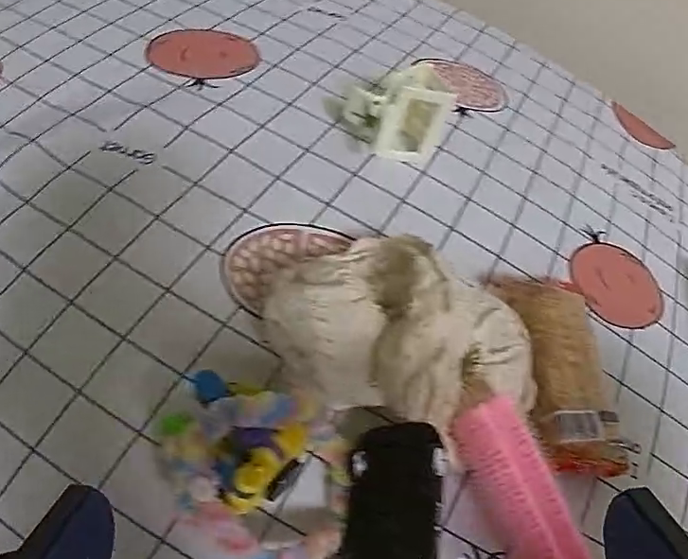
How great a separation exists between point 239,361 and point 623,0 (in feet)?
1.418

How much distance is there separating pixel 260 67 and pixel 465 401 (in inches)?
9.63

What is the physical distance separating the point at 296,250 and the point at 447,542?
0.142m

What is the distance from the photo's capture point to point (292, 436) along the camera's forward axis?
17.7cm

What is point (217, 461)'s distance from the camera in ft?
0.550

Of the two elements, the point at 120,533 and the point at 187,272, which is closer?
the point at 120,533

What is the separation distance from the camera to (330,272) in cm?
21.5

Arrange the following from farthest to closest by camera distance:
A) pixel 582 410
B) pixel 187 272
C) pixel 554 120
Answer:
1. pixel 554 120
2. pixel 187 272
3. pixel 582 410

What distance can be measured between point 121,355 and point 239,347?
0.156 feet

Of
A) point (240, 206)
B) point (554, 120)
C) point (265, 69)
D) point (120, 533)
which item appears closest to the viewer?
point (120, 533)

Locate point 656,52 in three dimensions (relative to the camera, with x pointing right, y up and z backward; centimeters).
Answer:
(26.6, 20.2, -42.4)

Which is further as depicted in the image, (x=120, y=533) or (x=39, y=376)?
(x=39, y=376)

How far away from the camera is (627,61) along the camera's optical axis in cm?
43.9

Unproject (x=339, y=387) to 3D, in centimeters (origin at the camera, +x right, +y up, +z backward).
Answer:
(-0.2, -3.7, -19.6)

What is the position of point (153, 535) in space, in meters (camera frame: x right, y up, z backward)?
(-0.066, -0.086, -0.177)

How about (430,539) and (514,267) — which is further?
(514,267)

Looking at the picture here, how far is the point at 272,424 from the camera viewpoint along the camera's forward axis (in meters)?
0.171

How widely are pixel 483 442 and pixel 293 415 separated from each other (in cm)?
6.8

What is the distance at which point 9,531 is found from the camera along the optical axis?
0.163 meters

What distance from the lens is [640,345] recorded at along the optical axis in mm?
287

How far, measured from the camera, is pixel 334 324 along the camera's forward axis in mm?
199

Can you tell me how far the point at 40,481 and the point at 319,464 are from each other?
10.3 centimetres

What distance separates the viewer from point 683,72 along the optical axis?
421 millimetres
